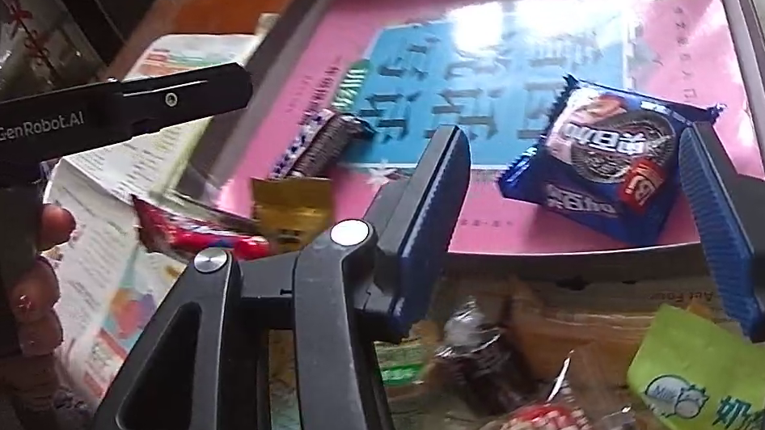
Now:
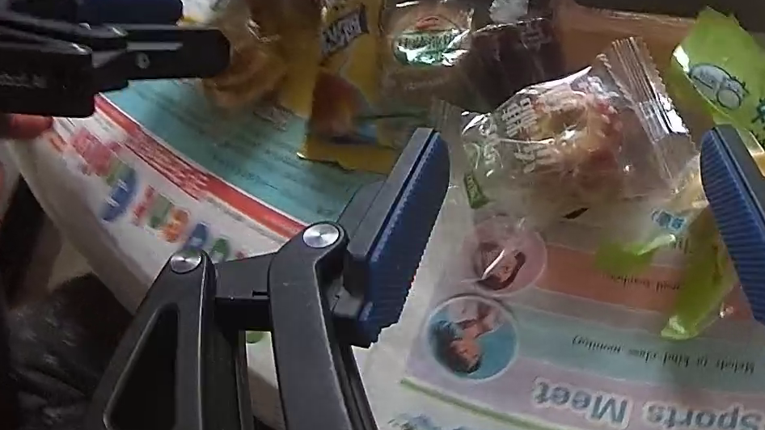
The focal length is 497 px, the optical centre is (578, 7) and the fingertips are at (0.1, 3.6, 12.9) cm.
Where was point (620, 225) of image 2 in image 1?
out of view
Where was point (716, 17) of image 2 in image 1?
[673, 314]
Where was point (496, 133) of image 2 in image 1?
out of view
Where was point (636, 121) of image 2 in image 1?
out of view
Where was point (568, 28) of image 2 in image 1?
[527, 333]
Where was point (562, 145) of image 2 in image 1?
out of view
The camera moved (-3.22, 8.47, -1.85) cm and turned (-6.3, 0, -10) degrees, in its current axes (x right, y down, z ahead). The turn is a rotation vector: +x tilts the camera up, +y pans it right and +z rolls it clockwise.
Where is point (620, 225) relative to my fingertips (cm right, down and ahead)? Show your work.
In image 1: out of view, so can't triangulate
Depth by eye ≈ 12.6 cm
Right of the camera ≈ 1.1 cm
Down from the camera ≈ 6.0 cm
Offset = (right, down, depth) - fingertips = (1.1, 6.0, 12.6) - (0.1, 3.6, 12.9) = (1.0, 2.4, -0.3) cm
Between the fingers? no
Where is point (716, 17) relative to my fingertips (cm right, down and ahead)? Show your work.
In image 1: (673, 314)
Lens distortion: too large to triangulate
Depth by eye ≈ 16.6 cm
Right of the camera = (x - centre x) × depth / focal length = (716 - 578) × 16.6 / 497 = 4.6 cm
Down from the camera = (y - centre y) × depth / focal length = (17 - 7) × 16.6 / 497 = 0.3 cm
Offset = (right, down, depth) - fingertips = (4.6, 0.3, 16.6) - (0.1, 3.6, 12.9) = (4.5, -3.3, 3.7) cm
Between the fingers? no
